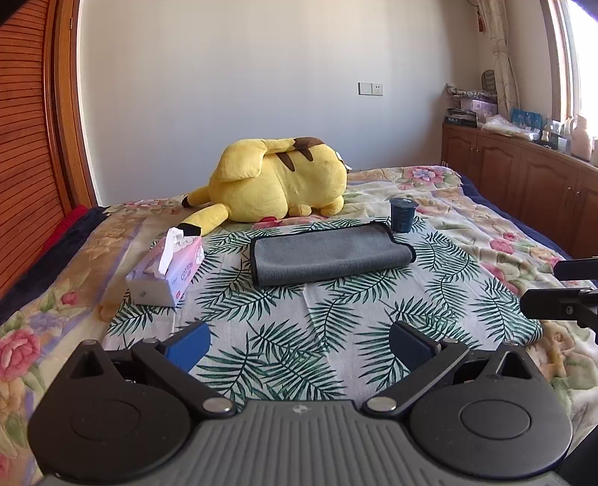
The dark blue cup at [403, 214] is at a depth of 22 inches.
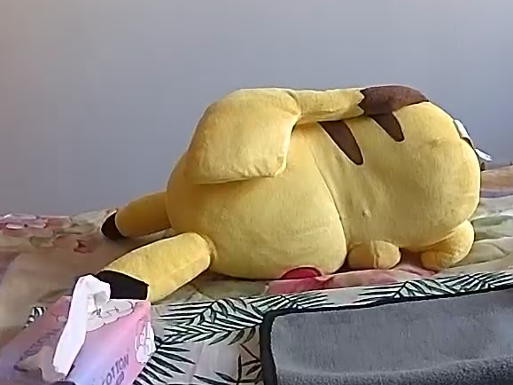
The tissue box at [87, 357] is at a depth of 17 inches.
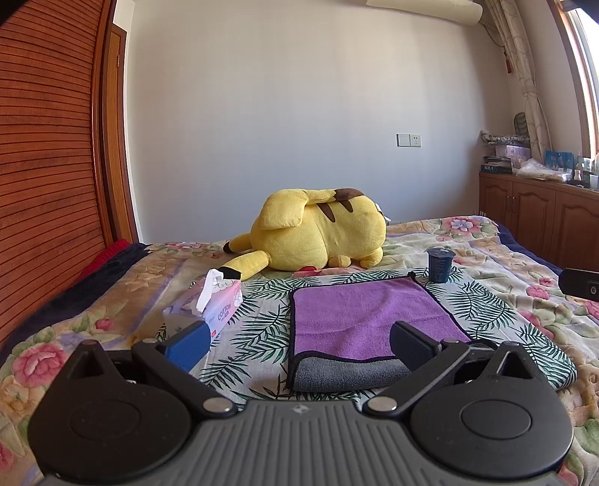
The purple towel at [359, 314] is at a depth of 18 inches.
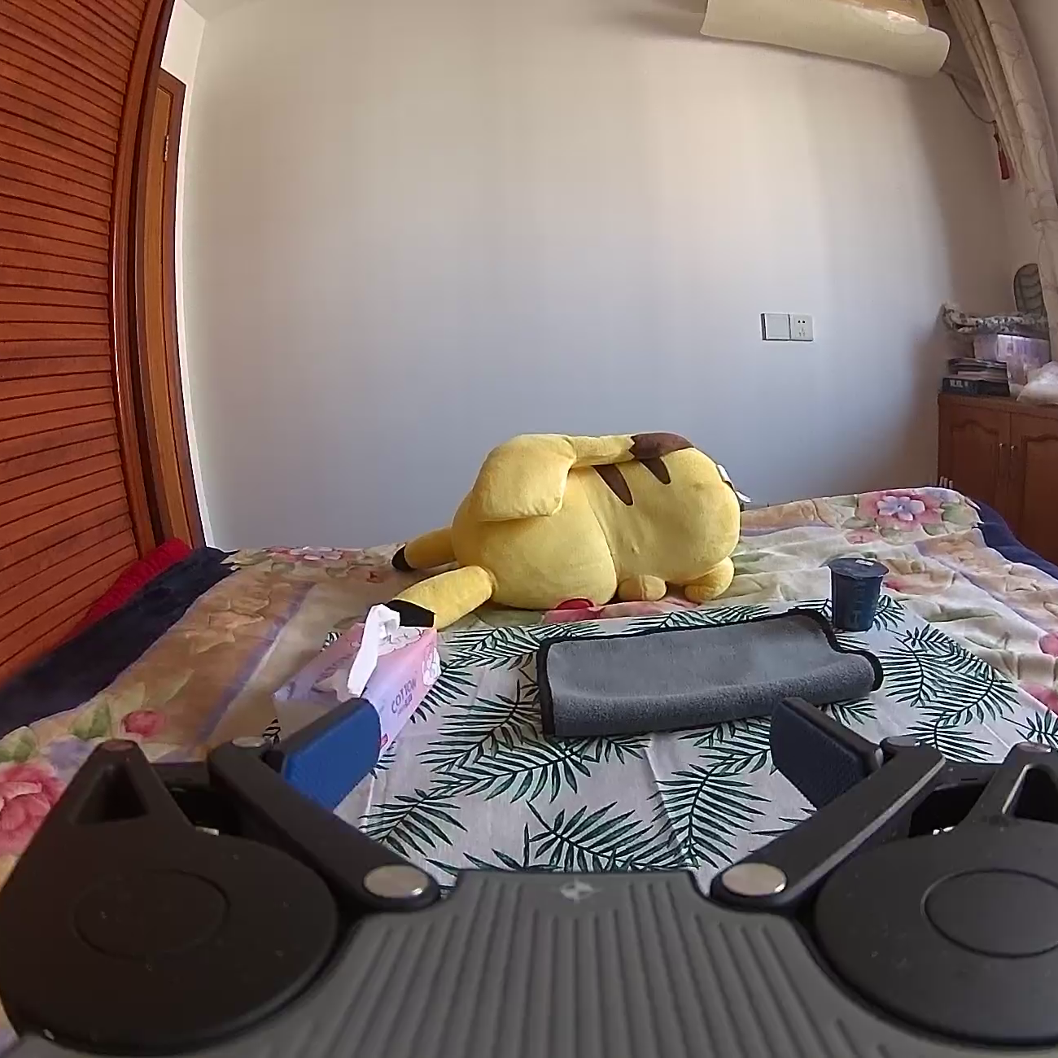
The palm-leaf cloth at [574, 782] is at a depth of 15 inches.
